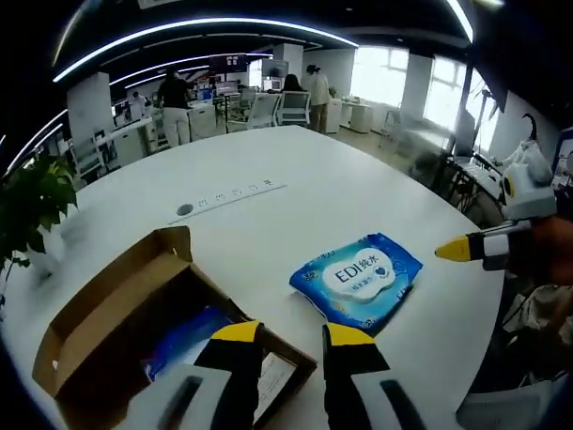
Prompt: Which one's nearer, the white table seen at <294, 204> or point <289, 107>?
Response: white table seen at <294, 204>

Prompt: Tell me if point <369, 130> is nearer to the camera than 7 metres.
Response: yes

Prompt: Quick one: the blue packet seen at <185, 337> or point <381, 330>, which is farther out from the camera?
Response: point <381, 330>

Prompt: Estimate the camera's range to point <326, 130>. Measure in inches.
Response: 130.8

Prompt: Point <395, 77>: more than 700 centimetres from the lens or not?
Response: no

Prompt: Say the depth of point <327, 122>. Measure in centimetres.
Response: 320.8

